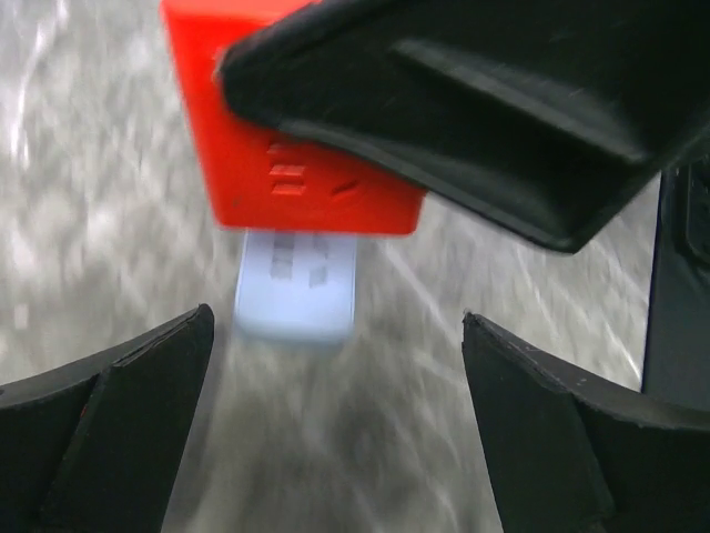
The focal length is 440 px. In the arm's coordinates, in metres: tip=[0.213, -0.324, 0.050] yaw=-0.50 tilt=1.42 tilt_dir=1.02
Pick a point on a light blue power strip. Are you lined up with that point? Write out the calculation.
Light blue power strip: at (294, 299)
Spot straight below the gripper: (336, 320)
Gap right in the picture ≈ -0.013 m
Gap up in the picture ≈ 0.010 m
Picture right, in the arm's axes = (cos(yaw), sin(yaw)) = (cos(-0.50), sin(-0.50)) = (0.878, -0.479)
Picture up, in the arm's axes = (-sin(yaw), cos(yaw)) = (0.479, 0.878)
Move = gap right · picture right + gap up · picture up = -0.013 · (0.878, -0.479) + 0.010 · (0.479, 0.878) = (-0.007, 0.015) m
Target = tip + move = (0.213, -0.324) + (-0.007, 0.015) = (0.206, -0.309) m
Distance to move = √((-0.007)² + 0.015²) = 0.017 m
Lined up (within 0.02 m)? 0.017 < 0.02, so yes
